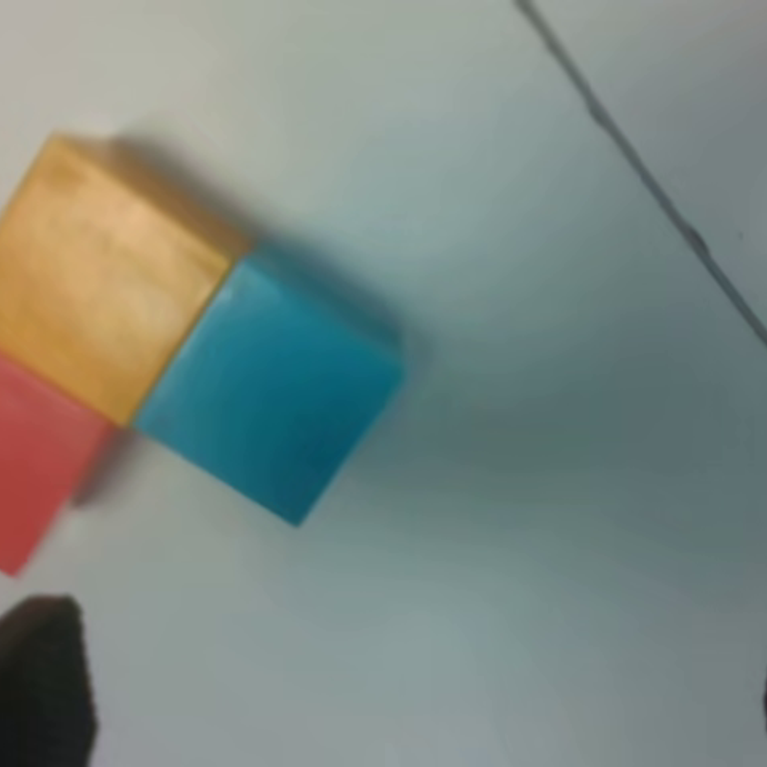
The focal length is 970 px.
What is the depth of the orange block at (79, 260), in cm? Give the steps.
Actual span ≈ 4.0 cm
Edges: (5, 211), (188, 333)
Span in the image = sqrt((188 - 5)^2 + (333 - 211)^2) = 220 px
Depth = focal length * actual span / span in the image = 970 * 4.0 / 220 = 17.6 cm
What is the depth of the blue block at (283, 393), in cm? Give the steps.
Actual span ≈ 3.9 cm
Edges: (192, 333), (356, 442)
Span in the image = sqrt((356 - 192)^2 + (442 - 333)^2) = 197 px
Depth = focal length * actual span / span in the image = 970 * 3.9 / 197 = 19.2 cm
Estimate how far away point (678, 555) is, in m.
0.249
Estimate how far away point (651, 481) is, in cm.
24.4
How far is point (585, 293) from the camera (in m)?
0.231
